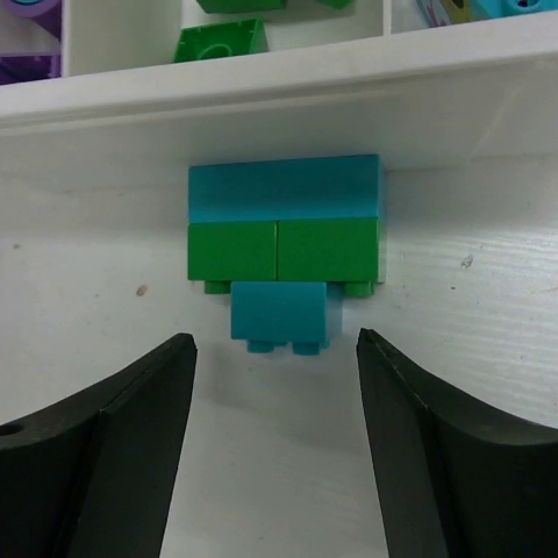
Prompt: Assess: is the teal-green-teal lego block at (228, 252) narrow enough for a finger spread of 0.8 cm? Answer yes or no.
Response: No.

Prompt: Quick one: in the image, is the small teal plastic brick at (274, 314) down or up from the green lego at (241, 37)?
Response: down

Prompt: To get to the green lego at (241, 37), does the teal-green-teal lego block at (228, 252) need to travel up or down in the frame?
Response: up

